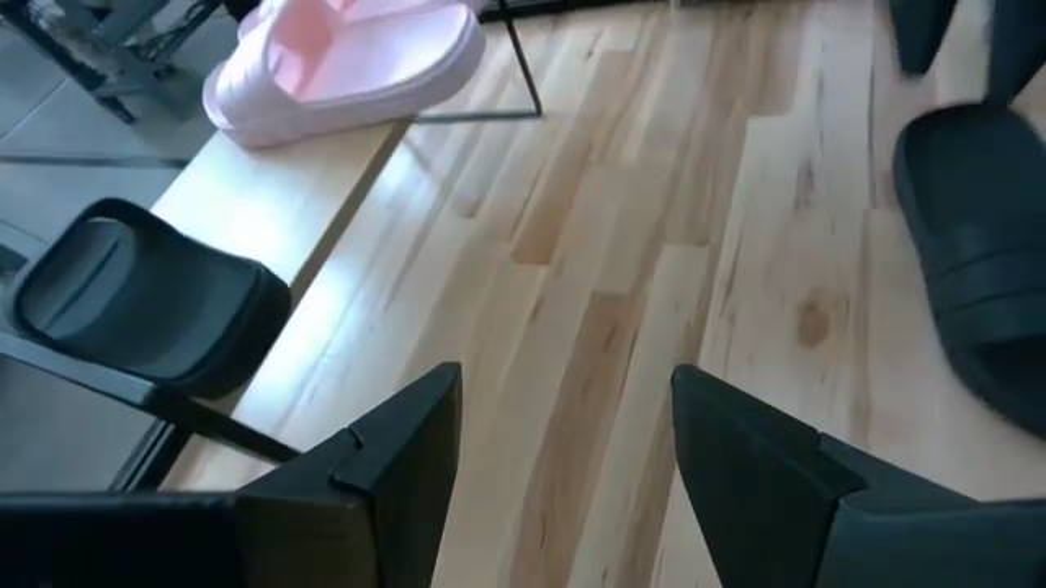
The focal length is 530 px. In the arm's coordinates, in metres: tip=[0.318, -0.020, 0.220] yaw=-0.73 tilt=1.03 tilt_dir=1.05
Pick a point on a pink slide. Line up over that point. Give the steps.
Pink slide: pixel (329, 71)
Going straight down, the gripper lands at: (686, 578)
Offset right in the picture ~ -0.175 m
Offset up in the picture ~ 0.302 m
Picture right, in the arm's axes = (cos(yaw), sin(yaw)) = (cos(-0.73), sin(-0.73)) = (0.745, -0.667)
Picture up, in the arm's axes = (-sin(yaw), cos(yaw)) = (0.667, 0.745)
Move = offset right * picture right + offset up * picture up = -0.175 * (0.745, -0.667) + 0.302 * (0.667, 0.745) = (0.071, 0.342) m
Goal = tip + move = (0.318, -0.020) + (0.071, 0.342) = (0.389, 0.322) m
Distance to move = sqrt(0.071**2 + 0.342**2) = 0.349 m
Already lined up (within 0.02 m)? 0.349 >= 0.02, so no
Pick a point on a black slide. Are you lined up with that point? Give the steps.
Black slide: pixel (971, 152)
Going straight down, the gripper lands at: (686, 578)
Offset right in the picture ~ 0.220 m
Offset up in the picture ~ 0.222 m
Picture right, in the arm's axes = (cos(yaw), sin(yaw)) = (cos(-0.73), sin(-0.73)) = (0.745, -0.667)
Picture up, in the arm's axes = (-sin(yaw), cos(yaw)) = (0.667, 0.745)
Move = offset right * picture right + offset up * picture up = 0.220 * (0.745, -0.667) + 0.222 * (0.667, 0.745) = (0.312, 0.019) m
Goal = tip + move = (0.318, -0.020) + (0.312, 0.019) = (0.630, -0.001) m
Distance to move = sqrt(0.312**2 + 0.019**2) = 0.313 m
Lined up (within 0.02 m)? 0.313 >= 0.02, so no
